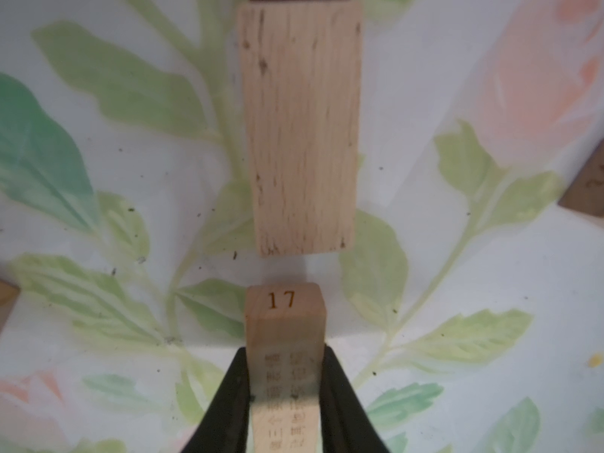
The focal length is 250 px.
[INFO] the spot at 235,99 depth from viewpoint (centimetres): 7
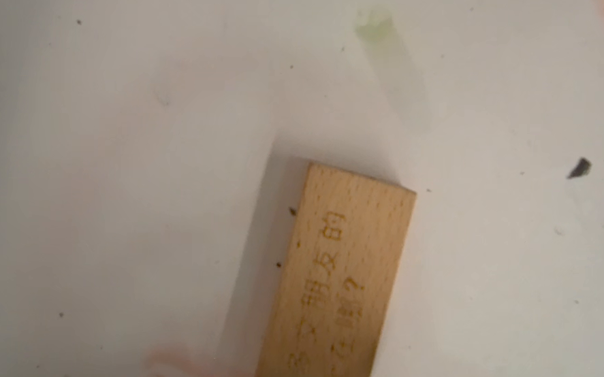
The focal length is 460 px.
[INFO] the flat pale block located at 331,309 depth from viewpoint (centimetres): 10
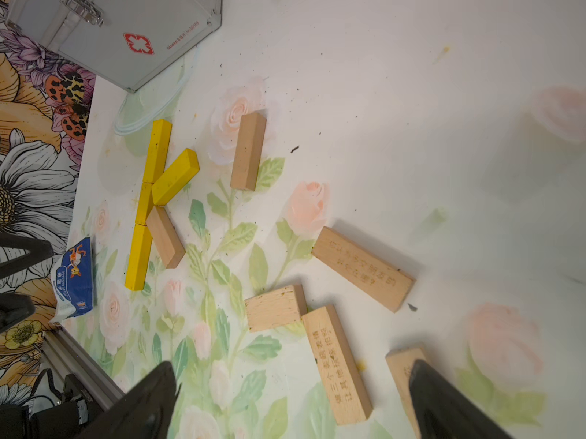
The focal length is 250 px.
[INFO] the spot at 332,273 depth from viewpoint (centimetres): 21
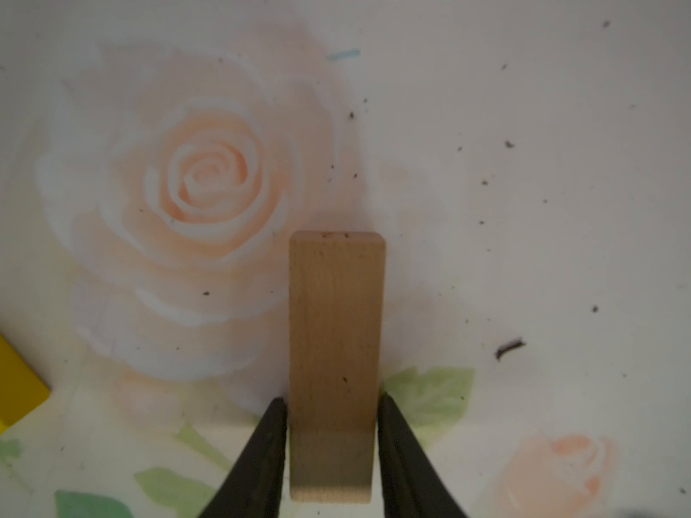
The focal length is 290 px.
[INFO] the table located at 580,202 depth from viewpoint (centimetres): 9
